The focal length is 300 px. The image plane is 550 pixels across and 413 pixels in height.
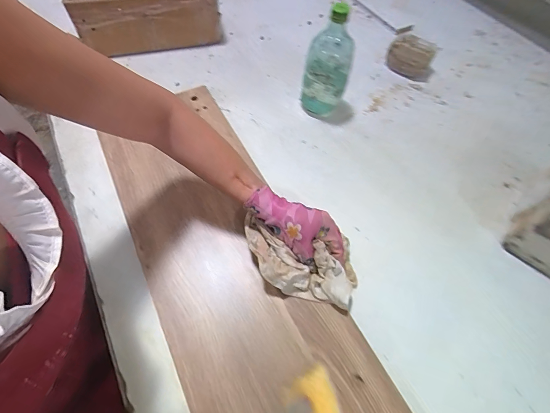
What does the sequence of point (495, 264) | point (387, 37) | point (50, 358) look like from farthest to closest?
1. point (387, 37)
2. point (495, 264)
3. point (50, 358)

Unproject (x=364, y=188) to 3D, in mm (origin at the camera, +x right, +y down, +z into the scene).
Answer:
(158, -33, 544)

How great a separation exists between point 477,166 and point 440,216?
15.6cm

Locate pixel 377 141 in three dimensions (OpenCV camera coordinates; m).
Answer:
(0.203, -0.131, 0.602)

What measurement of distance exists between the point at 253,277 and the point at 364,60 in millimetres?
620

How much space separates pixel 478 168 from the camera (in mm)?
583

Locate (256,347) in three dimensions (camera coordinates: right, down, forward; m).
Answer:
(-0.025, 0.184, 0.405)

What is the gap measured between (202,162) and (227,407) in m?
0.30

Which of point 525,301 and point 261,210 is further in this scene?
point 525,301

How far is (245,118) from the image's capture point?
624mm

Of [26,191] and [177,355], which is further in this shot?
[177,355]

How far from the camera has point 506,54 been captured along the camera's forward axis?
0.74 m

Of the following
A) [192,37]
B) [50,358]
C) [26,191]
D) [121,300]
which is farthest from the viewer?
[192,37]

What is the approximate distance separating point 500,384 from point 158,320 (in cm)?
46.1

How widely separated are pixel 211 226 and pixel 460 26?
0.84m

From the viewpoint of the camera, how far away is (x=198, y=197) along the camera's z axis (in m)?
0.51

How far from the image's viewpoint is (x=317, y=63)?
0.53m

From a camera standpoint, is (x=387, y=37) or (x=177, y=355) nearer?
(x=177, y=355)

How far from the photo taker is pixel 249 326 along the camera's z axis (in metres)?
0.42

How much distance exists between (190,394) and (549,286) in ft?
1.78

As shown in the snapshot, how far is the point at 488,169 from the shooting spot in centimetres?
58.2

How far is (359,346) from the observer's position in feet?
1.37

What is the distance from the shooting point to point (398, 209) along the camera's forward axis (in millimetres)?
526
